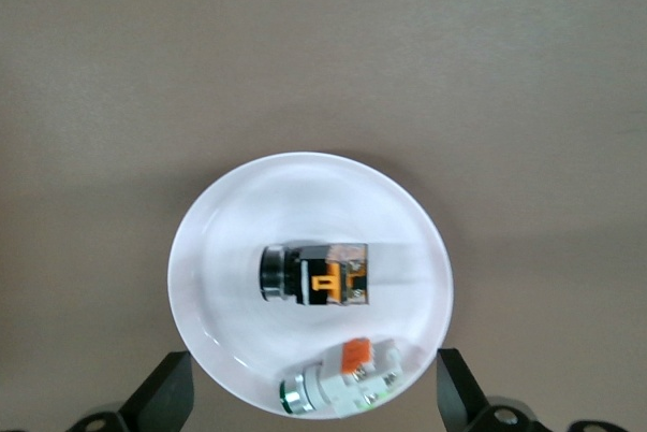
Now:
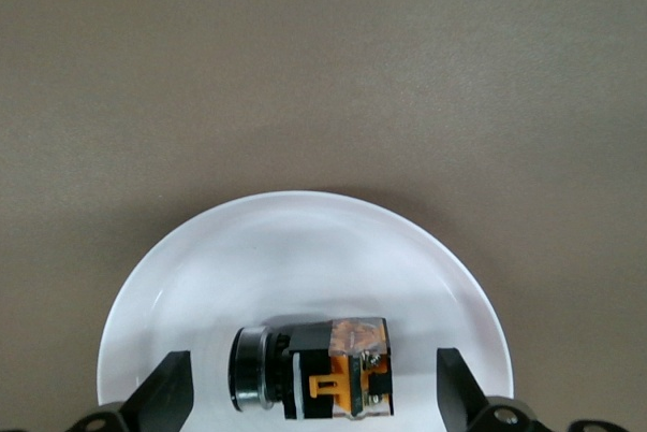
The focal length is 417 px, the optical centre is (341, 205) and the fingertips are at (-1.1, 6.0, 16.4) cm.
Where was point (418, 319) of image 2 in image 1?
[390, 244]
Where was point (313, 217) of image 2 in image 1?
[318, 171]
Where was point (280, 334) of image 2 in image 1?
[293, 251]
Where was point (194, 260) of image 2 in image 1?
[233, 200]
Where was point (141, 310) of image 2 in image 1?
[197, 232]
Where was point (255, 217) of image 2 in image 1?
[276, 170]
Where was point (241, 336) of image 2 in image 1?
[267, 252]
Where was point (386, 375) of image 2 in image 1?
[363, 277]
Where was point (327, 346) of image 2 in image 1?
[325, 257]
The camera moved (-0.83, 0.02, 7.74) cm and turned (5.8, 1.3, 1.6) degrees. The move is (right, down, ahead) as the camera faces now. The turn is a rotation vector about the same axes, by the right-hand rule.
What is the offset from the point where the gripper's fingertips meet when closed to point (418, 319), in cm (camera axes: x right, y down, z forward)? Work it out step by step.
Match in image 1: (390, 244)
Lens distortion: small
Without the rotation = (390, 244) rotated by (-5.8, -1.3, -1.6) degrees = (383, 286)
Disparity in x = 383 - 418 = -35 px
Pixels from centre = 383 - 341 = 42 px
Depth = (focal length * move right - pixels from centre * move ahead) / disparity = (417 * (-0.83) - 42 * 7.74) / (-35) = (-346.11 - 325.08) / (-35) = -671.19 / (-35) = 19.2 cm
Right of the camera = (x - centre x) * depth / focal length = (418 - 341) * 19.2 / 417 = 3.5 cm
Down from the camera = (y - centre y) * depth / focal length = (319 - 205) * 19.2 / 417 = 5.2 cm
Offset = (right, down, depth) - fingertips = (3.5, 5.2, 19.2) - (-1.1, 6.0, 16.4) = (4.6, -0.8, 2.8) cm
Would the fingertips close on that exact spot? no
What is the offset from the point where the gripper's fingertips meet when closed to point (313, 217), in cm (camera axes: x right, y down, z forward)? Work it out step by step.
Match in image 1: (318, 171)
Lens distortion: small
Without the rotation = (318, 171) rotated by (-5.8, -1.3, -1.6) degrees = (308, 214)
Disparity in x = 308 - 313 = -5 px, too small to triangulate
Depth: about 18.4 cm
Right of the camera = (x - centre x) * depth / focal length = (313 - 341) * 18.4 / 417 = -1.2 cm
Down from the camera = (y - centre y) * depth / focal length = (217 - 205) * 18.4 / 417 = 0.5 cm
Offset = (right, down, depth) - fingertips = (-1.2, 0.5, 18.4) - (-1.1, 6.0, 16.4) = (-0.1, -5.5, 2.0) cm
Would the fingertips close on that exact spot? no
